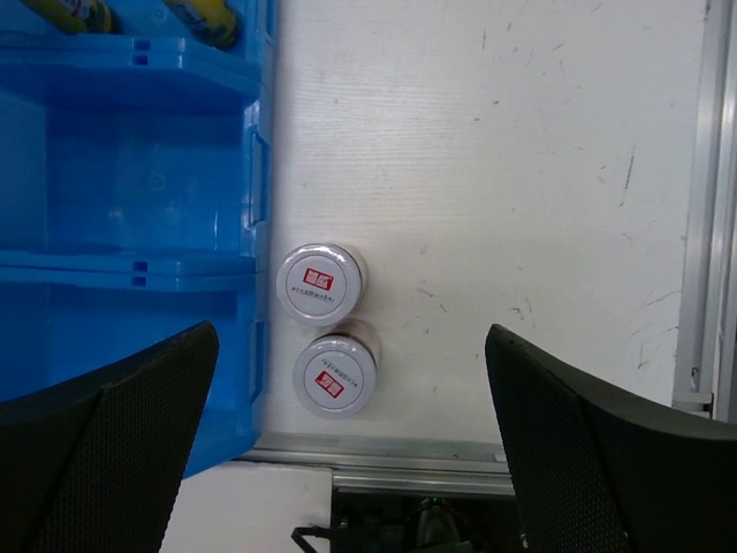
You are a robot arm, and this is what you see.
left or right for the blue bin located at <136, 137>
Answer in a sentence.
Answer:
With respect to the fingers, the blue bin located at <136, 137> is located on the left.
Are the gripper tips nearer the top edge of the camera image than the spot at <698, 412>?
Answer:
Yes.
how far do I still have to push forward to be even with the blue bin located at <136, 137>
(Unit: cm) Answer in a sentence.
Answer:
In the pointing direction, the distance still to close between the jaws and the blue bin located at <136, 137> is 28.5cm.
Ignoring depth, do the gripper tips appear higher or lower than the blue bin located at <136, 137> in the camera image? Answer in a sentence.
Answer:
In the camera image, the gripper tips appear lower than the blue bin located at <136, 137>.
